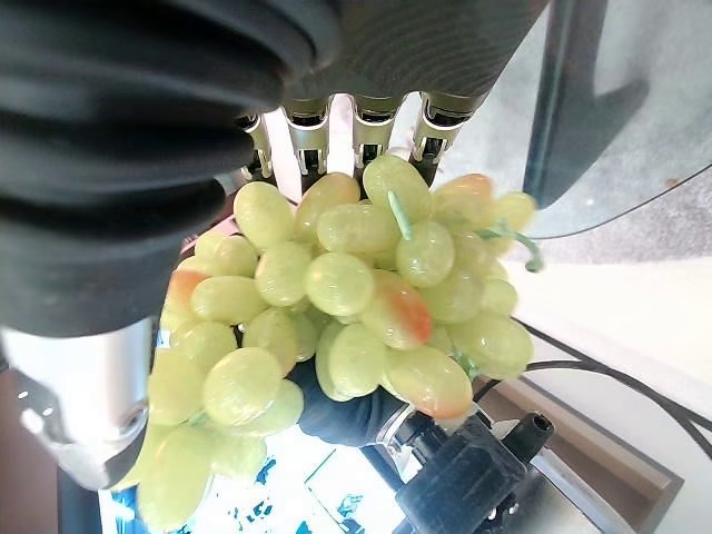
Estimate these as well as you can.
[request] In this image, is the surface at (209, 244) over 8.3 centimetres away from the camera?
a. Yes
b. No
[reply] a.
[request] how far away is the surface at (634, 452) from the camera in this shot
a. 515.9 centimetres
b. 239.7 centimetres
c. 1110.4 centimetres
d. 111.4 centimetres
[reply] d.
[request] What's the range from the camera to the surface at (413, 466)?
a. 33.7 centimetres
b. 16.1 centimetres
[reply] b.
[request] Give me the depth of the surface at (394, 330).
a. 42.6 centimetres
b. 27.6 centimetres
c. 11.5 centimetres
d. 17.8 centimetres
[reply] c.
